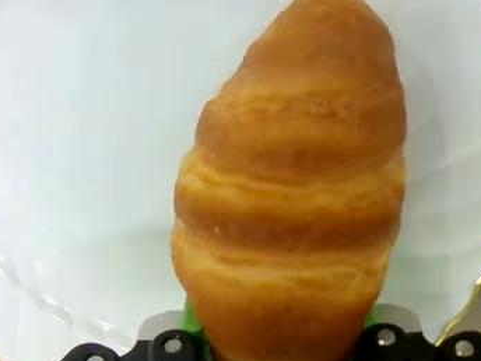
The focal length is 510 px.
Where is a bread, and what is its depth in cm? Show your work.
Pixel: (290, 206)
Edge pixels: (178, 177), (394, 240)
Span in pixels = sqrt((394 - 178)^2 + (240 - 177)^2) = 225 px
Actual span ≈ 4.9 cm
Depth = focal length * actual span / span in pixels = 510 * 4.9 / 225 = 11.1 cm
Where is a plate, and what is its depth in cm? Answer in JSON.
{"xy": [18, 77], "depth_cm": 13.4}
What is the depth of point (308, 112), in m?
0.104
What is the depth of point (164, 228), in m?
0.149
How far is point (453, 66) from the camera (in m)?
0.119
